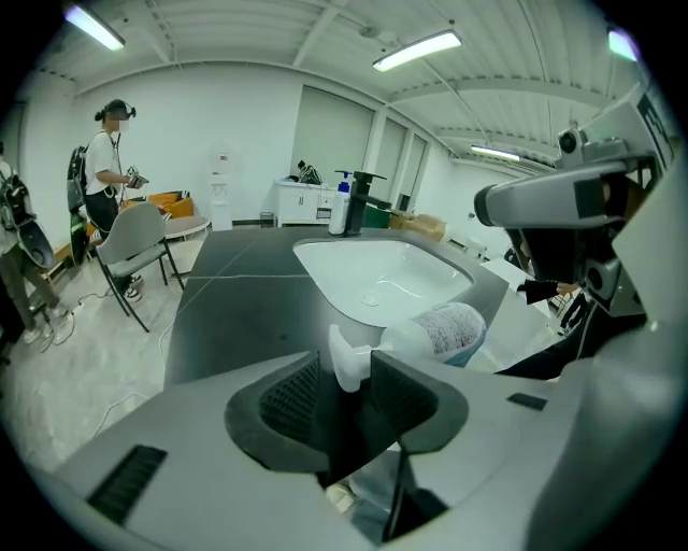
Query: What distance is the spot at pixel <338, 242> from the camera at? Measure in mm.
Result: 442 millimeters from the camera.
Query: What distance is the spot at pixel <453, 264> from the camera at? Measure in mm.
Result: 485 millimeters from the camera.
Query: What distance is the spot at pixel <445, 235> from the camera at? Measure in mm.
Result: 4891 millimeters from the camera.
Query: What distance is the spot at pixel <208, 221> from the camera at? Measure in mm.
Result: 1275 millimeters from the camera.
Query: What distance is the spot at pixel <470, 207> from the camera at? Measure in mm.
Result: 4095 millimeters from the camera.
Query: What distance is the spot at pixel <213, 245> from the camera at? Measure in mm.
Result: 281 millimeters from the camera.
